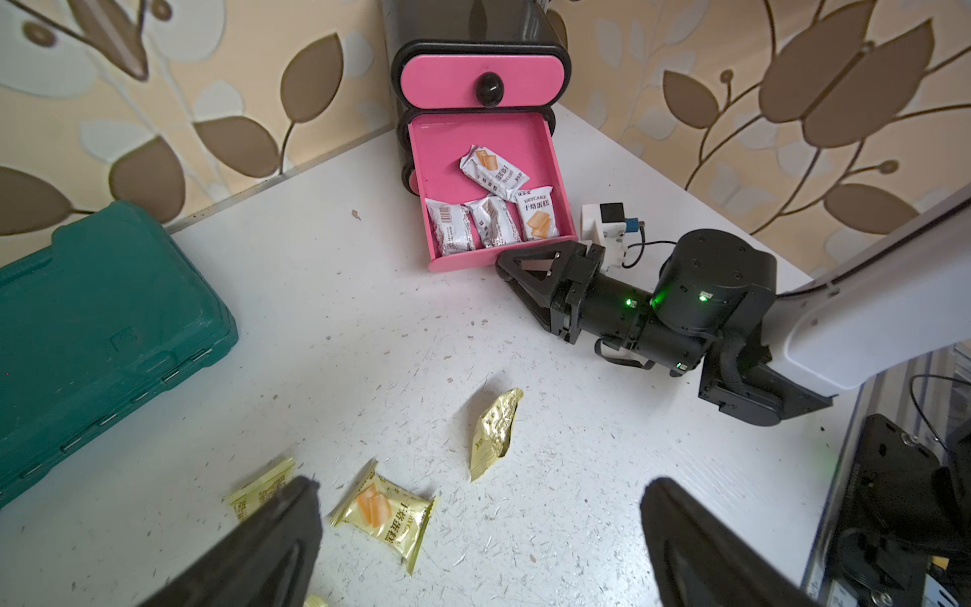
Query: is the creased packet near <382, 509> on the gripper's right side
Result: no
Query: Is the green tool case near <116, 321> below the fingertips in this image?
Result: no
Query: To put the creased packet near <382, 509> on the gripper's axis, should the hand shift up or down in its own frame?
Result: down
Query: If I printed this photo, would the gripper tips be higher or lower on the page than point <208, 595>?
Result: higher
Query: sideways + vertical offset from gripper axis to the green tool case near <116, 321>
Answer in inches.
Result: left by 12.4 inches, down by 2.3 inches
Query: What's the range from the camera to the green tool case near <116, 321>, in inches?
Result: about 11.4 inches
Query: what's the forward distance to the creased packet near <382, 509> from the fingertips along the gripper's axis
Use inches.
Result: about 4.5 inches
